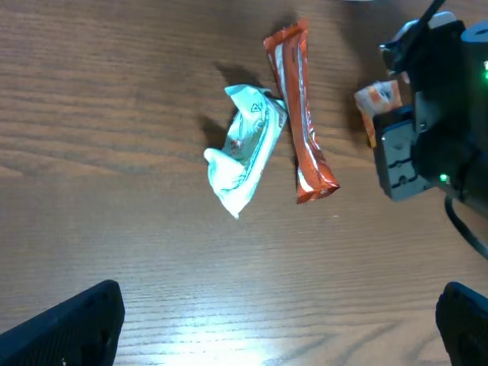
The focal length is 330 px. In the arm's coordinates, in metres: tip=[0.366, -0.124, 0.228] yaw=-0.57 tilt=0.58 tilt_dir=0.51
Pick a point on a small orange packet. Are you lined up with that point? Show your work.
Small orange packet: pixel (286, 45)
Going straight down, the gripper lands at: (205, 229)
Gap right in the picture ≈ 0.070 m
Gap up in the picture ≈ 0.179 m
Picture right, in the arm's axes = (cos(yaw), sin(yaw)) = (cos(-0.57), sin(-0.57)) = (0.842, -0.540)
Picture up, in the arm's axes = (-sin(yaw), cos(yaw)) = (0.540, 0.842)
Move = gap right × picture right + gap up × picture up = 0.070 × (0.842, -0.540) + 0.179 × (0.540, 0.842) = (0.156, 0.113) m
Target = tip + move = (0.366, -0.124) + (0.156, 0.113) = (0.522, -0.011) m
Length of the move = √(0.156² + 0.113²) = 0.193 m
Lined up (within 0.02 m)? 0.193 ≥ 0.02, so no
